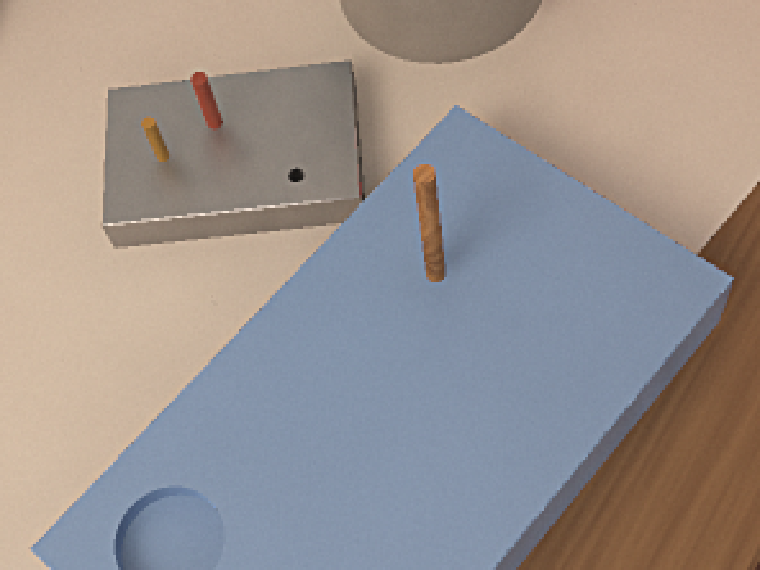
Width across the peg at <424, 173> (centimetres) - 0.6 centimeters
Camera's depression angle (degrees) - 61 degrees
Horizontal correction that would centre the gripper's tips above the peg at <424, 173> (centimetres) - 17.2 centimeters
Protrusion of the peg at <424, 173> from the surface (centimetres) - 5.9 centimeters
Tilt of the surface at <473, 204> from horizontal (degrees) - 0 degrees
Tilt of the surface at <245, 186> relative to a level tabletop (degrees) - 0 degrees
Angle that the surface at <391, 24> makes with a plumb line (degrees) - 0 degrees
